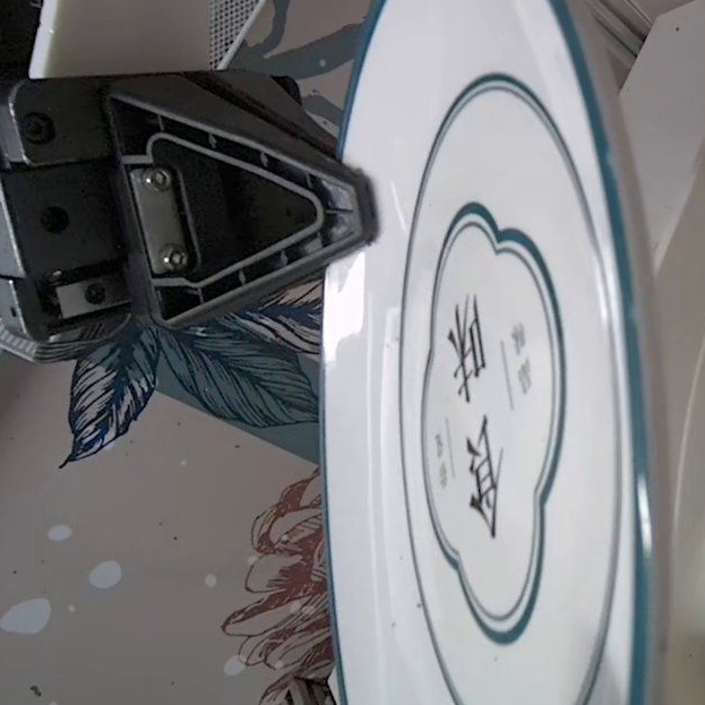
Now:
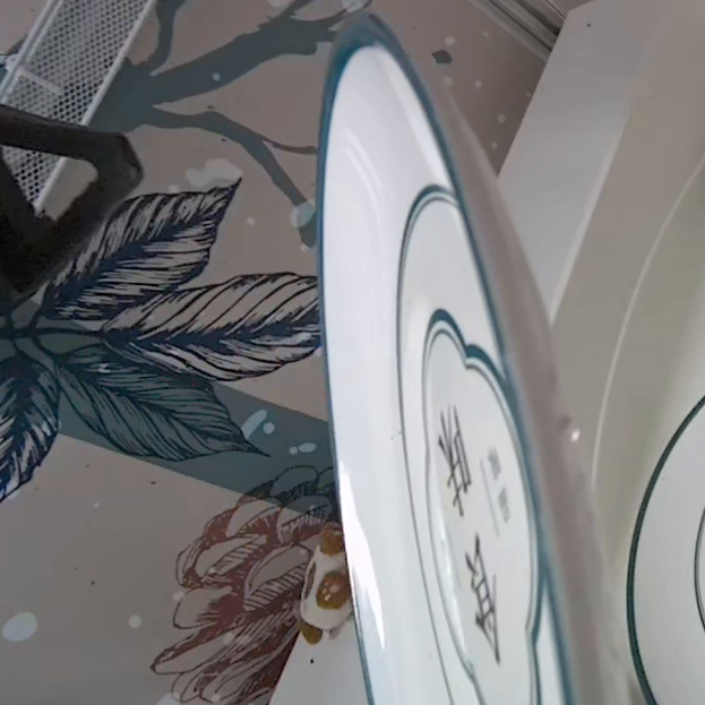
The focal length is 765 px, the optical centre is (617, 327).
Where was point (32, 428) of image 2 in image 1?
[131, 383]
